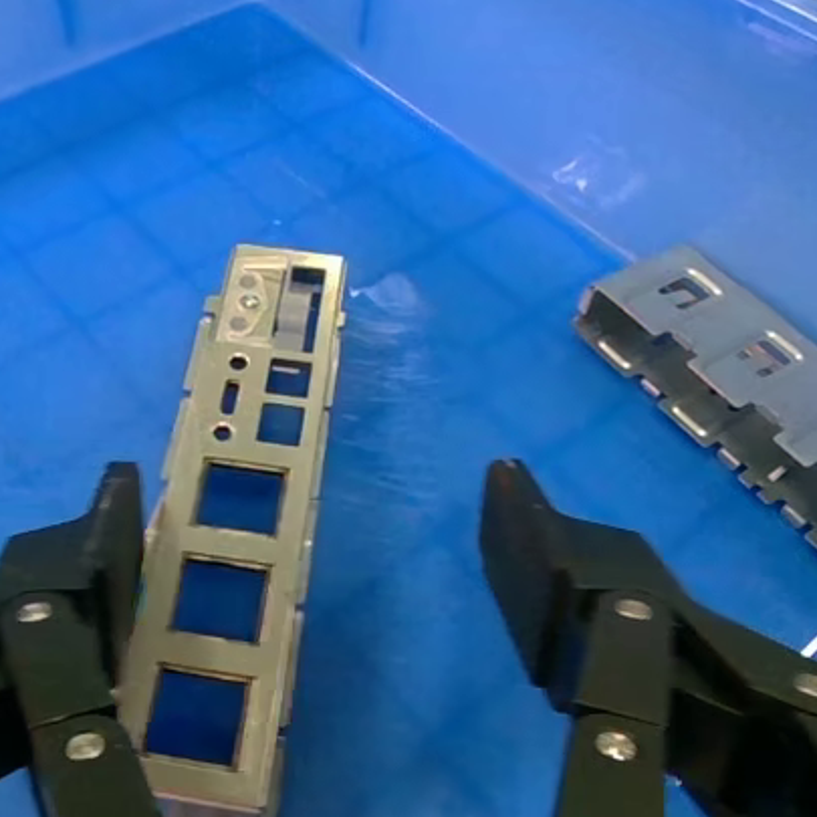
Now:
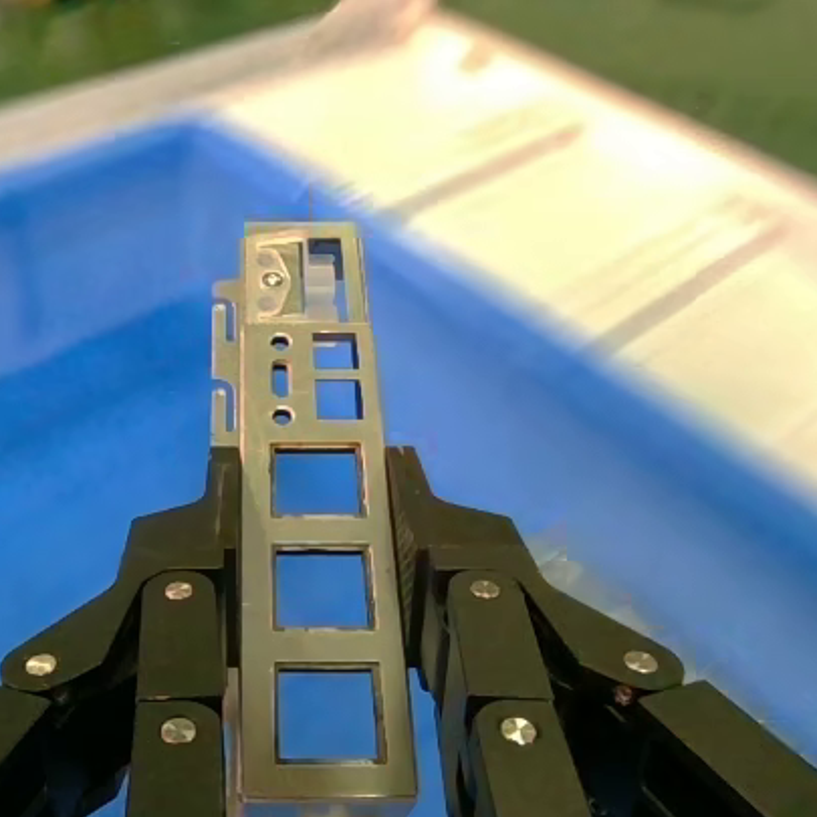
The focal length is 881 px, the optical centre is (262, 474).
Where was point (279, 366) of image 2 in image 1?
moved
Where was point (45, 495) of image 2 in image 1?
[84, 209]
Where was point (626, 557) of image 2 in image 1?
[804, 249]
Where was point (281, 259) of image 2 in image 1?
moved
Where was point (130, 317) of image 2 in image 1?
[181, 25]
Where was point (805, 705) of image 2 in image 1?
out of view
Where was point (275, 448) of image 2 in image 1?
moved
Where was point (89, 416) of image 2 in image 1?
[135, 128]
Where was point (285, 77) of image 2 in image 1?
out of view
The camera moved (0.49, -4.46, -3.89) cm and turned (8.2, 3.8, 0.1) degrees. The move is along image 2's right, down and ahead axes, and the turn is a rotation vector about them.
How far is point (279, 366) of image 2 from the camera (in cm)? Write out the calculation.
In image 1: it moved, so can't triangulate
Depth by eye ≈ 17.4 cm
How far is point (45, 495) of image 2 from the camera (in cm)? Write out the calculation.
In image 1: (84, 209)
Lens distortion: small
Corrected for the turn = (84, 209) rotated by (-8.2, -3.8, -0.1) degrees = (29, 339)
Parallax in y = 339 − 495 = -156 px
Pixels from centre = 339 − 474 = -135 px
Depth = (focal length × move down − pixels from centre × move ahead) ÷ parallax = (881 × (-4.46) − (-135) × (-3.89)) ÷ (-156) = (-3929.26 − 525.15) ÷ (-156) = -4454.41 ÷ (-156) = 28.6 cm
